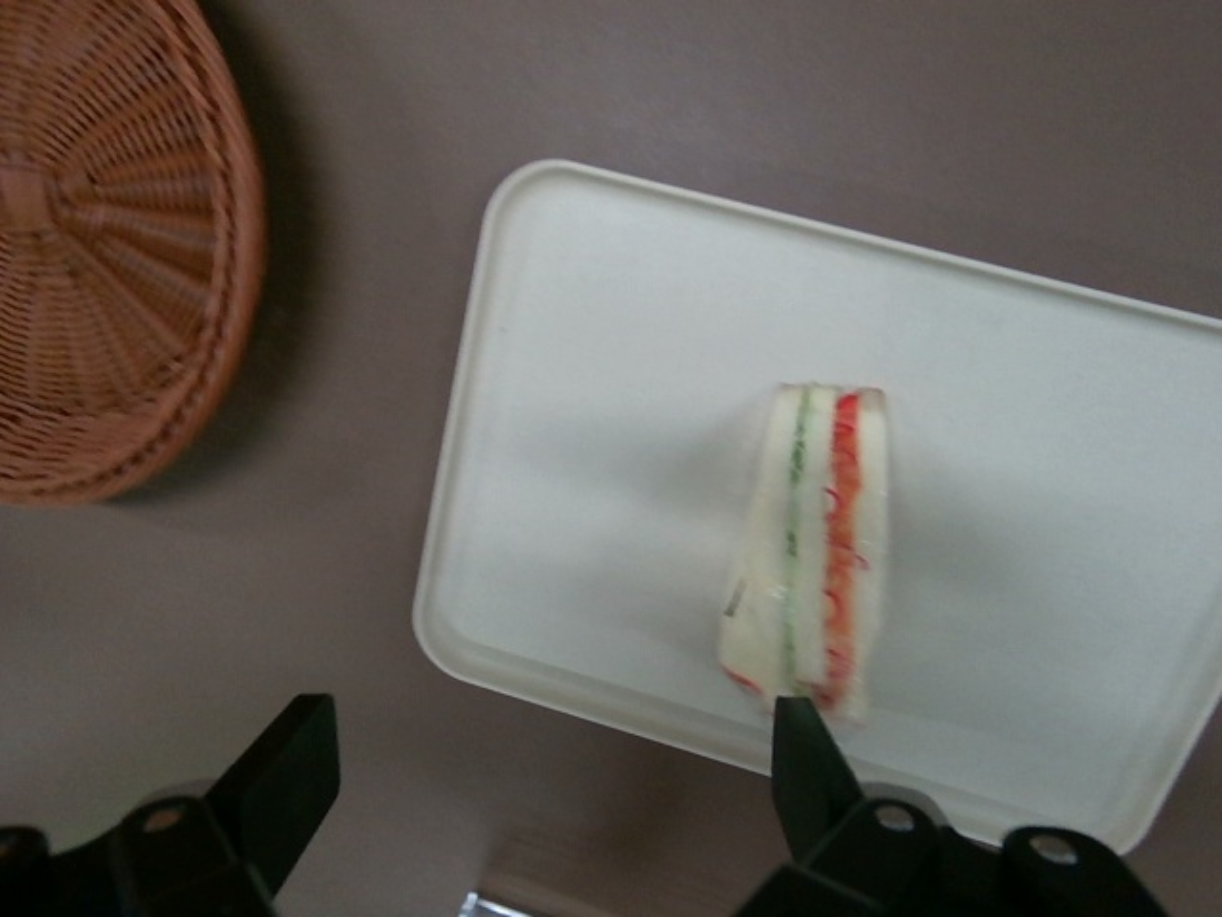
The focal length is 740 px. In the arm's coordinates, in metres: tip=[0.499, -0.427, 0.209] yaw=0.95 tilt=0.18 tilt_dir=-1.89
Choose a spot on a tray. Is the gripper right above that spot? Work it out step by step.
Tray: at (1045, 673)
Spot straight below the gripper: (659, 485)
Offset right in the image ≈ 0.184 m
Offset up in the image ≈ -0.086 m
Image right, in the arm's axes = (cos(yaw), sin(yaw)) = (cos(0.95), sin(0.95)) = (0.582, 0.813)
Image up, in the arm's axes = (-sin(yaw), cos(yaw)) = (-0.813, 0.582)
Move = offset right · image right + offset up · image up = 0.184 · (0.582, 0.813) + (-0.086) · (-0.813, 0.582) = (0.177, 0.100) m
New position = tip + move = (0.499, -0.427) + (0.177, 0.100) = (0.676, -0.327) m
Length of the move = √(0.177² + 0.100²) = 0.203 m
Lined up (within 0.02 m)? 0.203 ≥ 0.02, so no
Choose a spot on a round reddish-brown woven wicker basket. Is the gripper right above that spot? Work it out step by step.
Round reddish-brown woven wicker basket: at (128, 163)
Spot straight below the gripper: (659, 485)
Offset right in the image ≈ -0.255 m
Offset up in the image ≈ 0.155 m
Image right, in the arm's axes = (cos(yaw), sin(yaw)) = (cos(0.95), sin(0.95)) = (0.582, 0.813)
Image up, in the arm's axes = (-sin(yaw), cos(yaw)) = (-0.813, 0.582)
Move = offset right · image right + offset up · image up = -0.255 · (0.582, 0.813) + 0.155 · (-0.813, 0.582) = (-0.274, -0.117) m
New position = tip + move = (0.499, -0.427) + (-0.274, -0.117) = (0.225, -0.544) m
Length of the move = √((-0.274)² + (-0.117)²) = 0.298 m
Lined up (within 0.02 m)? 0.298 ≥ 0.02, so no
